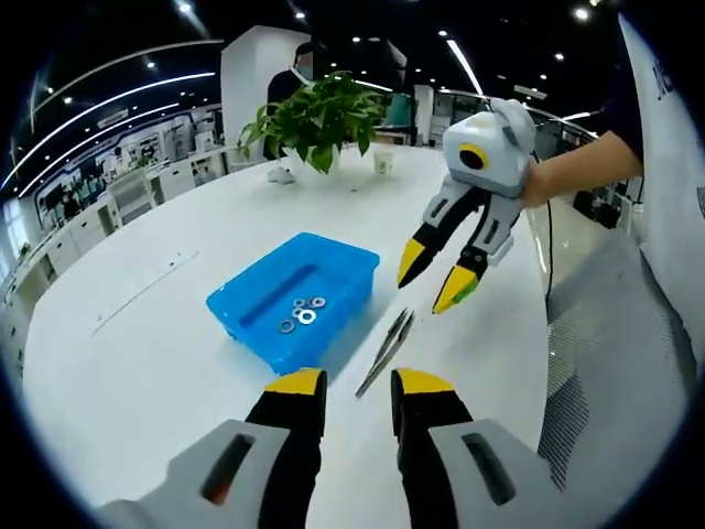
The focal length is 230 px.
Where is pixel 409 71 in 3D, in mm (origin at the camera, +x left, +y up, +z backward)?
(-436, 1625, -1400)

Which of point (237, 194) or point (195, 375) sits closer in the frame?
point (195, 375)

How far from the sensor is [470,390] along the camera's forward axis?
0.588 ft

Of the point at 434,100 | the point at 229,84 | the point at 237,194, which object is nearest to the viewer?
the point at 237,194

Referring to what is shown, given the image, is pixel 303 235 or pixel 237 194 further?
pixel 237 194

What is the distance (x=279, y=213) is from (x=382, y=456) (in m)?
0.50

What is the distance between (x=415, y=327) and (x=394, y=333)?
2.5 cm

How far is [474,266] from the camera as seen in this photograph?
0.18 m

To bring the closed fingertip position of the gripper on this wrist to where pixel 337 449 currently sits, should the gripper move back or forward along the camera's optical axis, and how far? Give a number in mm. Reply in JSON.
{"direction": "forward", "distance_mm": 28}

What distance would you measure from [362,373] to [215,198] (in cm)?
72.2

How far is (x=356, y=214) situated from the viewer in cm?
49.2

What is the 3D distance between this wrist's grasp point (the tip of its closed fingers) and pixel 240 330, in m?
0.12

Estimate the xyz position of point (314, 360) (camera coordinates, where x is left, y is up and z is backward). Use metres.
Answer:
(0.042, -0.093, -0.212)

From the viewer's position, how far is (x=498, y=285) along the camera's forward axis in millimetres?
300

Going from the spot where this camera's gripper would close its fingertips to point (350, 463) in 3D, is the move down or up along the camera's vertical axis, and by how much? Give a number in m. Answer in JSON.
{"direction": "down", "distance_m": 0.095}

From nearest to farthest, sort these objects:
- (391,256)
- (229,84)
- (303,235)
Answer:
(303,235) < (391,256) < (229,84)

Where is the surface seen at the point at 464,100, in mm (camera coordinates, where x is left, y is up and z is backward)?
(-2781, 4274, -4434)

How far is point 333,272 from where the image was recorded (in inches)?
12.49

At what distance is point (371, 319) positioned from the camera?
0.26 metres

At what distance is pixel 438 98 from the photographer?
4649 mm

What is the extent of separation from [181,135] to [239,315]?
3.40m

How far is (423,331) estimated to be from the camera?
244mm

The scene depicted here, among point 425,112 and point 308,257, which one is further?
point 425,112

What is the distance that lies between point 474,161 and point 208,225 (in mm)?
555

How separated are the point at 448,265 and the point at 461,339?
143 mm

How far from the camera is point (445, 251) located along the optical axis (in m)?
0.37

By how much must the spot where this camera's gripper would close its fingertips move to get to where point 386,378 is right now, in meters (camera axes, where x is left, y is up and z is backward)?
(-0.024, -0.047, -0.083)
